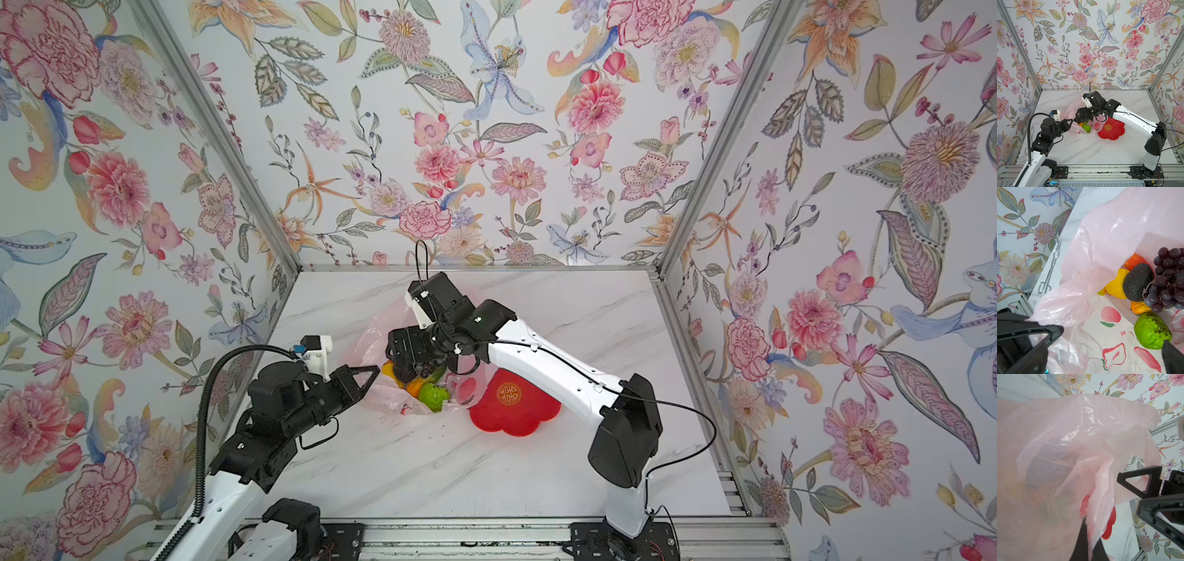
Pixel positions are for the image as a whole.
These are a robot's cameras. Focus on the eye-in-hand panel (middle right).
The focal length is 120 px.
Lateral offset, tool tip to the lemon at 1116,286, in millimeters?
26 mm to the right

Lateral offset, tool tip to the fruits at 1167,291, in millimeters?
99 mm to the right

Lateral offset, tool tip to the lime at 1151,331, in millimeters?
92 mm to the right

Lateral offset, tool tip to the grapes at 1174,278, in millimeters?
113 mm to the right

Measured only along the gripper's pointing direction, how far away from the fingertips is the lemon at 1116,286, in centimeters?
approx. 18.1 cm

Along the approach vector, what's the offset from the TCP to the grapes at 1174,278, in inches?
approx. 4.4 in

